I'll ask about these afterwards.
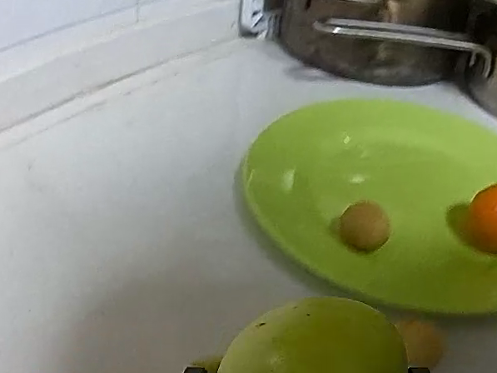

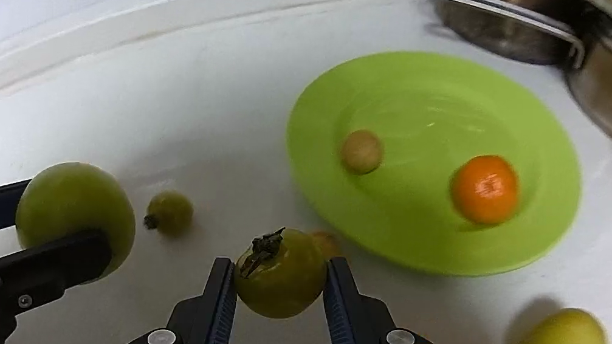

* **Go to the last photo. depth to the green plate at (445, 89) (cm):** 29.9
